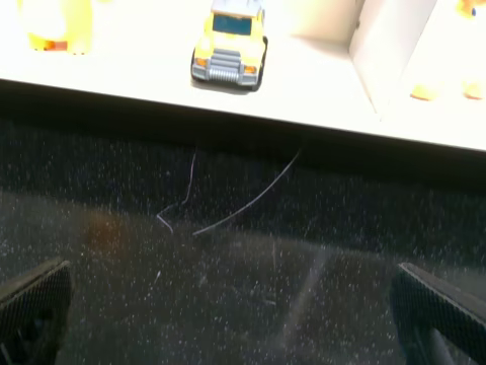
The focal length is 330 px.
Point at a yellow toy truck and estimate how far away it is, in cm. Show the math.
Pixel: (230, 52)
Opposite edges: (202, 36), (266, 47)
Apparent span = √((266 − 202)² + (47 − 36)²) = 65 px
Real span ≈ 5.3 cm
Distance from the camera = focal length × real span / apparent span = 330 × 5.3 / 65 = 26.9 cm
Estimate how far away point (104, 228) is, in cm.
28.3
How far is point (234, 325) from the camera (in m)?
0.227
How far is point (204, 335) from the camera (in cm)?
22.1
